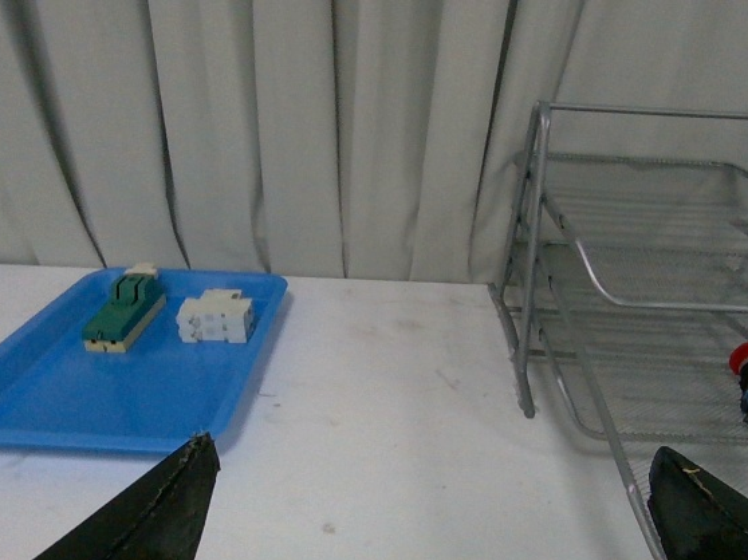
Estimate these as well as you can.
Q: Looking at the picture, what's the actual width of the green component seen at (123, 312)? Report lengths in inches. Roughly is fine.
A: Close to 2 inches.
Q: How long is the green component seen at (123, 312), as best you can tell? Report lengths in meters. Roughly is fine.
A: 0.11 meters or so.
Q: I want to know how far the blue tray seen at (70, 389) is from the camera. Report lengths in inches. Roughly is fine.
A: 21 inches or so.
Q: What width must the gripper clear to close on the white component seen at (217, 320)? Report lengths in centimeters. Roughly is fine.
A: The white component seen at (217, 320): about 8 centimeters.
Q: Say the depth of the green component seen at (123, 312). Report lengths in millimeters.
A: It's about 595 millimeters away.
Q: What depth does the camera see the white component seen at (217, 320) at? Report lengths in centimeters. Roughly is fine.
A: Around 58 centimeters.
